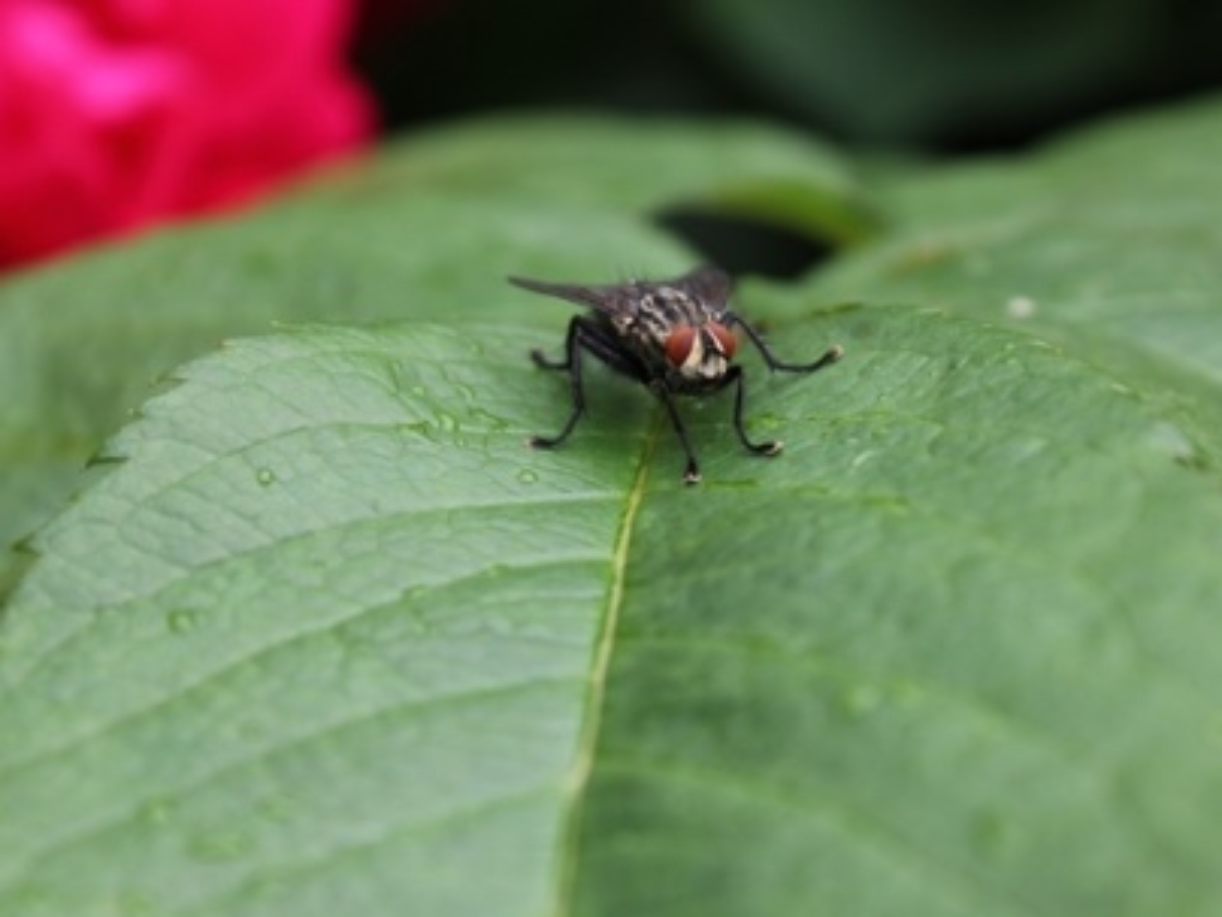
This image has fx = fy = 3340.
### I'd like the distance from the camera to the fly @ (660,346). (in inches)
5.0 inches

### Find the real distance, not the image one, between the spot at (400,340) and the fly @ (660,346). (in inches)
0.4 inches

### How far away does the spot at (939,564) sit from the point where this was shot? (in inches)
4.1 inches

